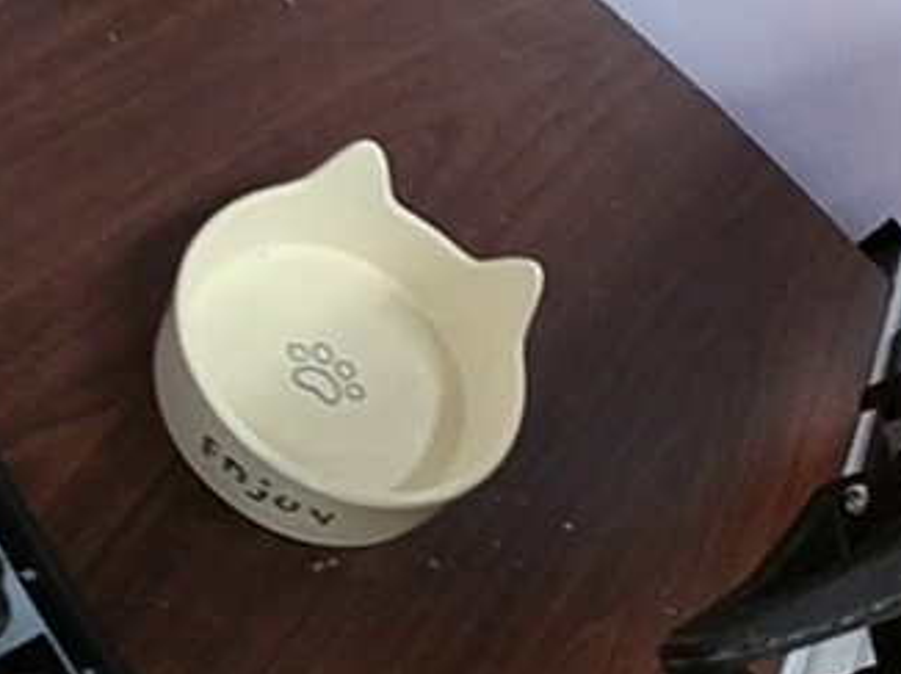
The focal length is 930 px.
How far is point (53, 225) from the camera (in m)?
0.31
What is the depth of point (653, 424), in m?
0.42
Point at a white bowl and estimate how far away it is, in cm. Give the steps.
Position in the image: (335, 352)
Edges: (191, 242), (496, 467)
Size in pixels = sqrt((496 - 191)^2 + (467 - 242)^2) = 379 px
Real size: about 12.5 cm
Distance = focal length * real size / size in pixels = 930 * 12.5 / 379 = 30.7 cm
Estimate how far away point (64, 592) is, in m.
0.24
